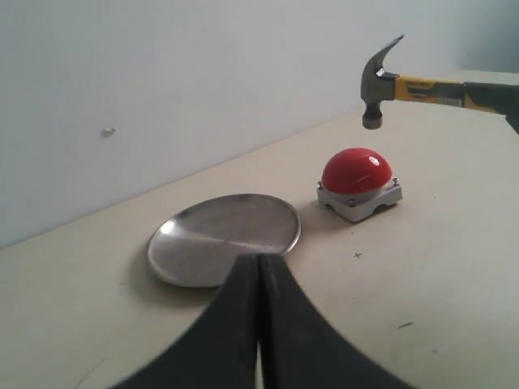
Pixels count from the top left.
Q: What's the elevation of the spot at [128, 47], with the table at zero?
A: About 24.3 cm.
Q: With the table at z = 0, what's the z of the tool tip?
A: About 21.1 cm.
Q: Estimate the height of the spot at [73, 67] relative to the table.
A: About 23.3 cm.
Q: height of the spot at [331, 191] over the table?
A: About 3.5 cm.
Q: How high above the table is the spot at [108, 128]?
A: About 13.0 cm.
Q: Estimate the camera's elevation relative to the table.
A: About 28.9 cm.
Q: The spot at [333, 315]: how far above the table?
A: About 0.0 cm.
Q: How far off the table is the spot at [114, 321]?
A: About 0.0 cm.
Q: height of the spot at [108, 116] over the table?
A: About 14.9 cm.
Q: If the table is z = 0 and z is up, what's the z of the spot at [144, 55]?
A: About 22.6 cm.
